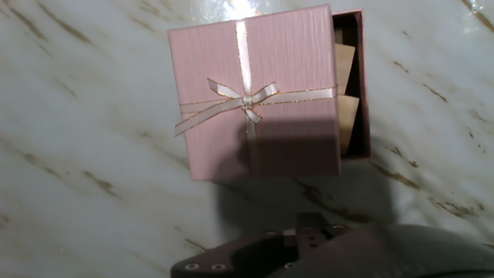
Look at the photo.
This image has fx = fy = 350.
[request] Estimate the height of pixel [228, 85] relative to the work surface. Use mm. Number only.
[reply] 78
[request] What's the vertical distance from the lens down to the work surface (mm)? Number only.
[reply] 408
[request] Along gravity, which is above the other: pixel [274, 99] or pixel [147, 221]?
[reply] pixel [274, 99]
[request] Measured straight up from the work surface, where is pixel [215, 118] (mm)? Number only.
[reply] 75
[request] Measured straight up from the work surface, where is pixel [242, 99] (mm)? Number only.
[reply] 86
